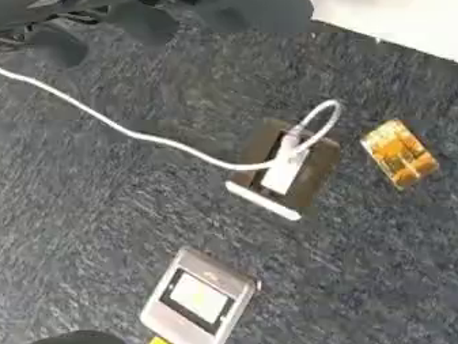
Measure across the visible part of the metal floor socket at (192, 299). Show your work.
True size ≈ 9.9 cm
Edges: (161, 280), (234, 325)
Size in the image = √((234 − 161)² + (325 − 280)²) = 86 px
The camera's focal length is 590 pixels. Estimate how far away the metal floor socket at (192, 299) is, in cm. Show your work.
Distance = focal length × true size ÷ size in the image = 590 × 9.9 ÷ 86 = 67.9 cm
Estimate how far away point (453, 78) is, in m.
0.637
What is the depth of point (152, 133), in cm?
77.4
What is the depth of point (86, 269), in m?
0.735
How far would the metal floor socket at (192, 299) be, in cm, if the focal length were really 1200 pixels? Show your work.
Distance = focal length × true size ÷ size in the image = 1200 × 9.9 ÷ 86 = 138.1 cm
